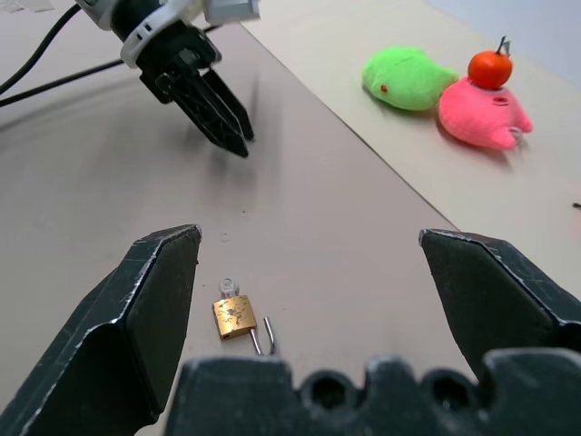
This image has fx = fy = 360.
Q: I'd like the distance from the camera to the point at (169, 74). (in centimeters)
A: Approximately 25.6 cm
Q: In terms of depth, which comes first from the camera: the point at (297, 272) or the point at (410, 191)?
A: The point at (297, 272)
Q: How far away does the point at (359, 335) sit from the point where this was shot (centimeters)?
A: Approximately 22.9 cm
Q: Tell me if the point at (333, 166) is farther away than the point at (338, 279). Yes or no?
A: Yes
